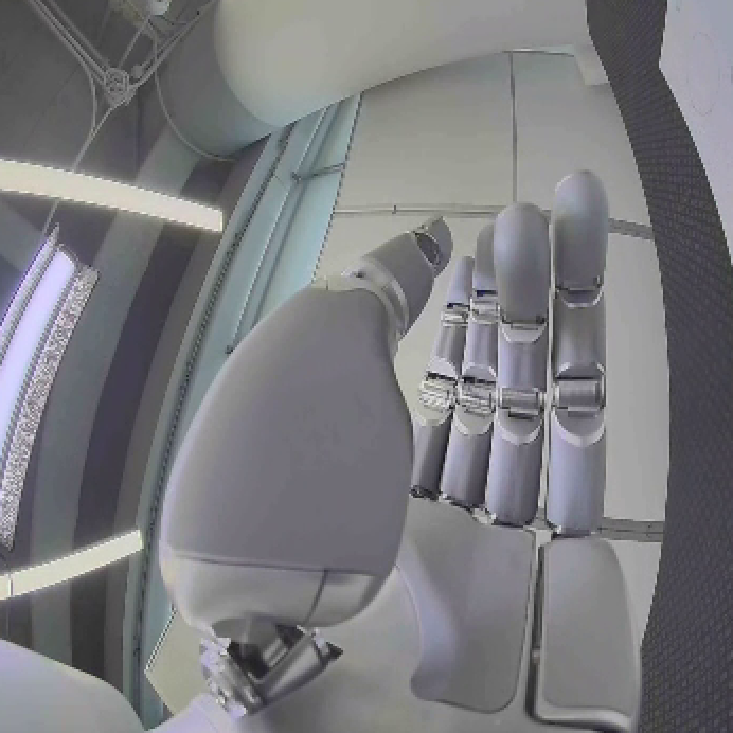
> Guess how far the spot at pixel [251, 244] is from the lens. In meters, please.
1.694
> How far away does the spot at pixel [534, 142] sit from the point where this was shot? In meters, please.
1.004
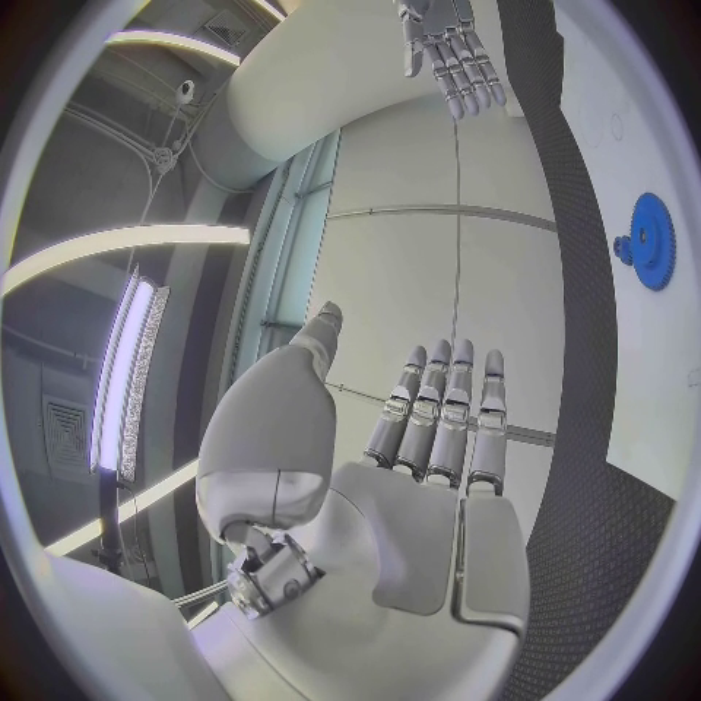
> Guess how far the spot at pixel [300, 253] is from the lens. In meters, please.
1.680
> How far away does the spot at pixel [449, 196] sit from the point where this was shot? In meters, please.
0.934
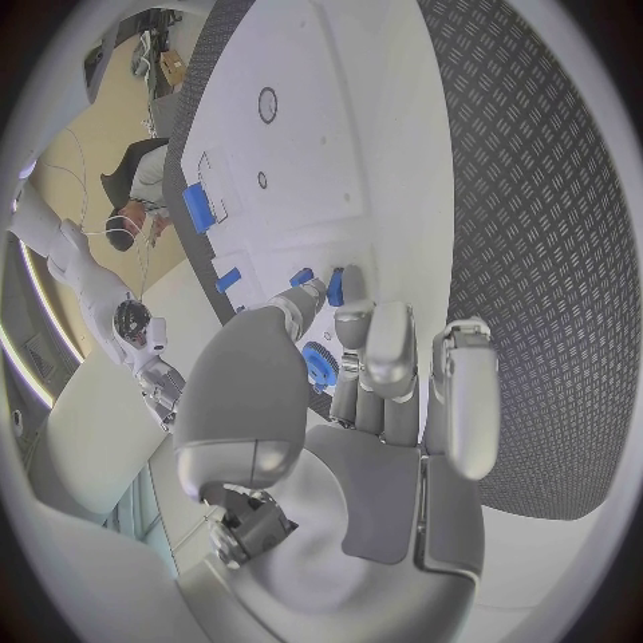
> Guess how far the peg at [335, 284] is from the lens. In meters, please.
0.129
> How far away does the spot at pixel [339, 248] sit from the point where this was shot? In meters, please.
0.127
